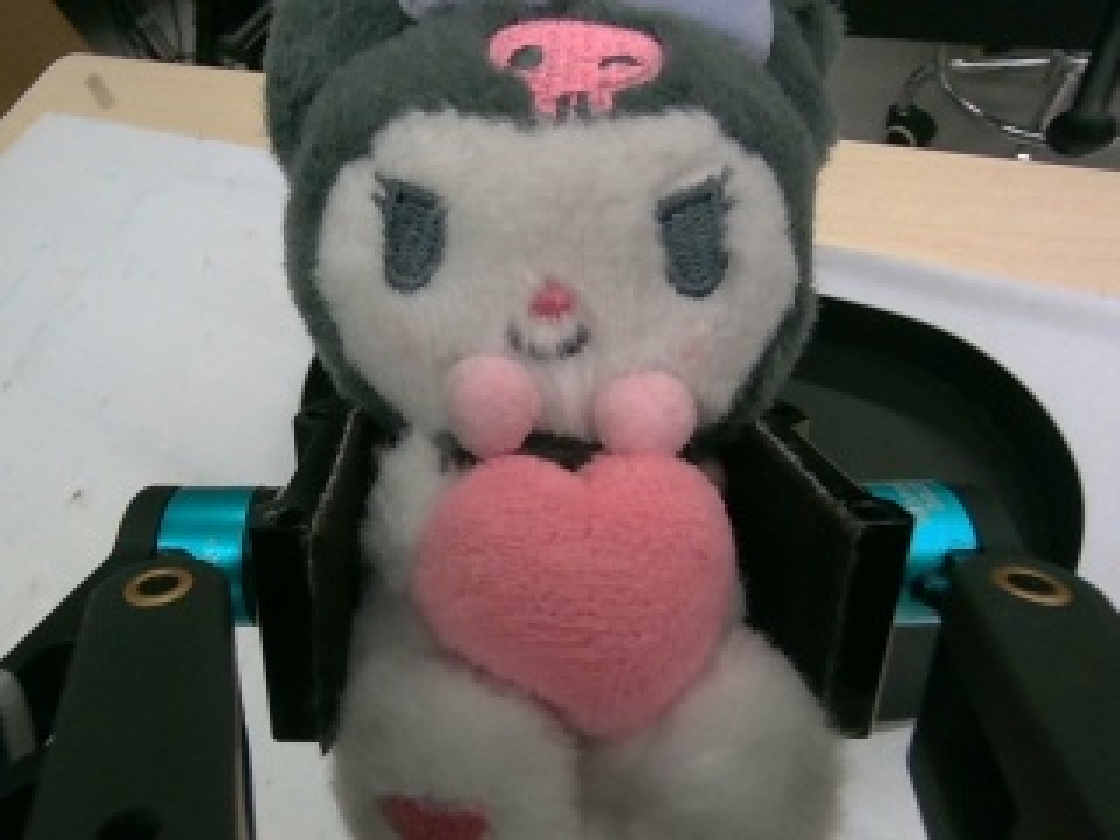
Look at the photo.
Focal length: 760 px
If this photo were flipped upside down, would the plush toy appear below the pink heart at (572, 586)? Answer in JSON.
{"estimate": "yes"}

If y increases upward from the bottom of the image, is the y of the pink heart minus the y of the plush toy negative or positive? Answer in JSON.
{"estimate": "negative"}

